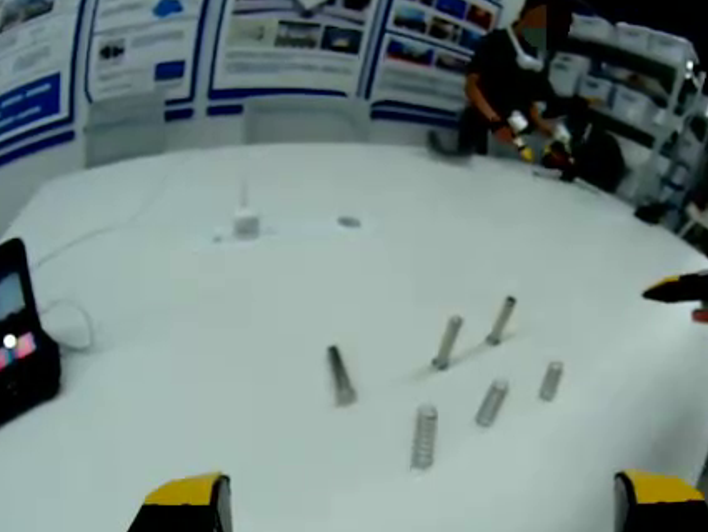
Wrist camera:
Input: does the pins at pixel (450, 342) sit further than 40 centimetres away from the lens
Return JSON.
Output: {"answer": false}
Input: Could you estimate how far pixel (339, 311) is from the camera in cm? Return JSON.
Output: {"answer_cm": 37.2}
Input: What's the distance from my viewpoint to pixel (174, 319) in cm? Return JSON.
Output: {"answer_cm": 33.0}
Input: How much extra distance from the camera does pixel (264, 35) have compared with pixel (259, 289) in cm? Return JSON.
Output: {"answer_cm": 129.2}
